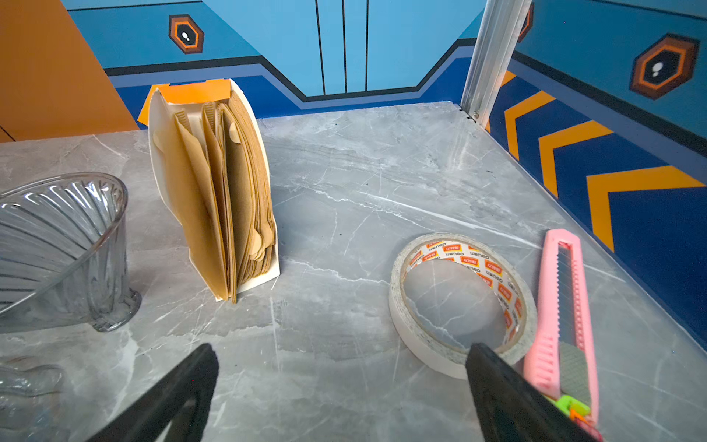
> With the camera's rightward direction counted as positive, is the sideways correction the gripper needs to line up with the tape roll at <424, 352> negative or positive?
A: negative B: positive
B
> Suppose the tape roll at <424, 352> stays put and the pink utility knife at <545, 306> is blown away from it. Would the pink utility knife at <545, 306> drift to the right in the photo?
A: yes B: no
A
